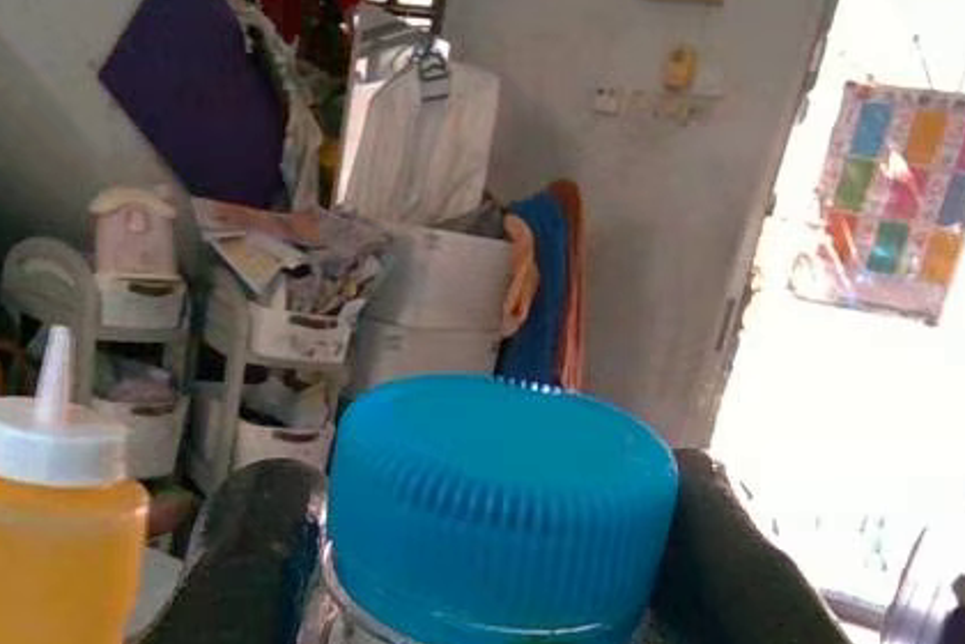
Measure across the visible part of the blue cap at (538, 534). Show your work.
True size ≈ 2.8 cm
Edge pixels: (329, 495), (661, 557)
Size in pixels = sqrt((661 - 329)^2 + (557 - 495)^2) = 338 px
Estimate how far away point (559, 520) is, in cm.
6.9
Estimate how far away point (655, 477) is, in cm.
7.6
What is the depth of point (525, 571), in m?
0.070
